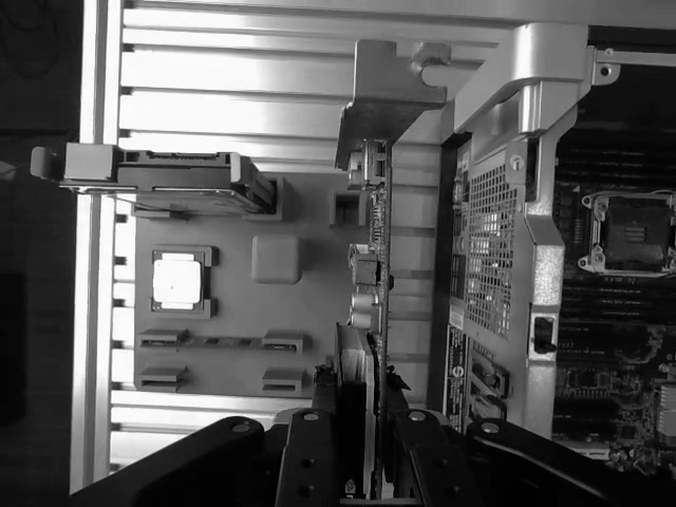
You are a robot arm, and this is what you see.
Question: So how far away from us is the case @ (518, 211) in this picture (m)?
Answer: 0.244 m

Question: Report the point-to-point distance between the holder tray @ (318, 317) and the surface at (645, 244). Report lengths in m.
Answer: 0.304 m

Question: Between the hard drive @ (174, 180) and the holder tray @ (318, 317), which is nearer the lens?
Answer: the hard drive

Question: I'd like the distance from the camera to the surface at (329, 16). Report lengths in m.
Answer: 0.385 m

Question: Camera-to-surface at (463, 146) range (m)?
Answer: 0.354 m

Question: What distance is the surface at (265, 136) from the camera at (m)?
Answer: 0.389 m

